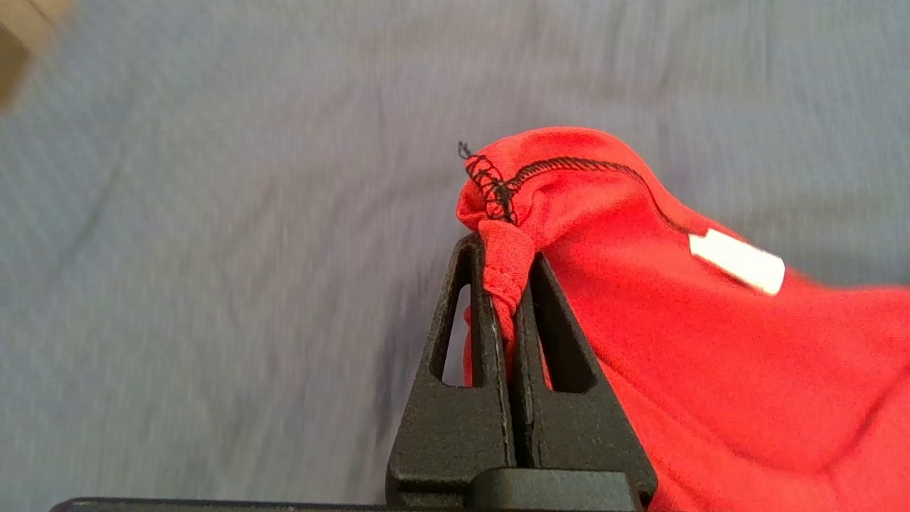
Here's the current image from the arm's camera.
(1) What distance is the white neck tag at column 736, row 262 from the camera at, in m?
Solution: 0.149 m
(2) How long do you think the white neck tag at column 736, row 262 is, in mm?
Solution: 33 mm
